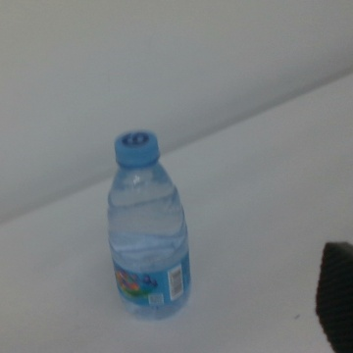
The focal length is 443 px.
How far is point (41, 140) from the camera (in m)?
0.572
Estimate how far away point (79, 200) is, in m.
0.569
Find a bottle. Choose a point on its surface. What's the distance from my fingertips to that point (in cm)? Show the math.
Where the fingertips would meet: pixel (144, 285), depth ≈ 11.9 cm
Bottle: pixel (148, 230), depth ≈ 33.2 cm
Forward = object depth − fingertip depth = 33.2 − 11.9 = 21.3 cm
Right of the fingertips ≈ 1.0 cm
Down from the fingertips ≈ 1.0 cm
Straight-line distance = √(forward² + right² + down²) = √(21.3² + 1.0² + 1.0²) = 21.3 cm
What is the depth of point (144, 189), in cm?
32.2
